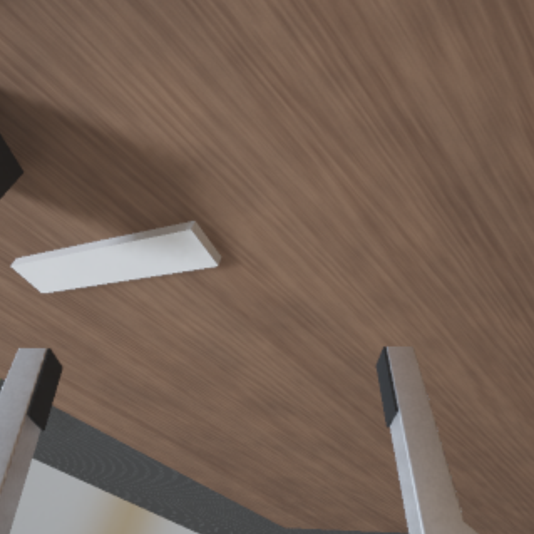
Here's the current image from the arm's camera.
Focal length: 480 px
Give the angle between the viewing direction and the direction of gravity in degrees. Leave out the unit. 51
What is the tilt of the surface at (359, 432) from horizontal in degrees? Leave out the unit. 0
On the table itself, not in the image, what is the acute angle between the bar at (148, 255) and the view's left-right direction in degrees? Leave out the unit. 26
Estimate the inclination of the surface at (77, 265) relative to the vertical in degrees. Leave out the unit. 90
